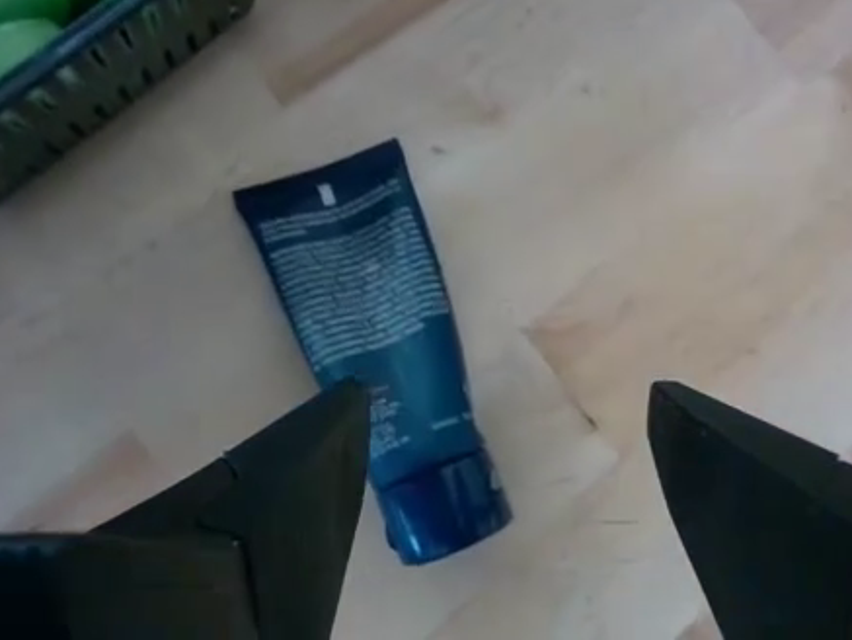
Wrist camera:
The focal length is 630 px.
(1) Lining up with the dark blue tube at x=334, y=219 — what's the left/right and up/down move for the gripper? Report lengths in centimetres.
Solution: left 4.1; up 1.9
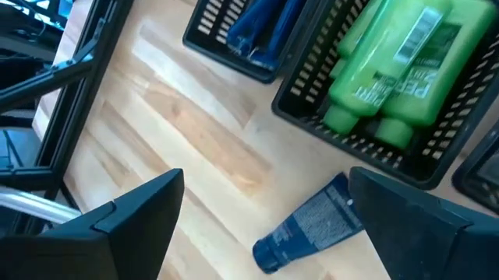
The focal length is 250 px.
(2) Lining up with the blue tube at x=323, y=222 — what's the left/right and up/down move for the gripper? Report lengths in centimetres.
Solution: right 5.1; down 8.1
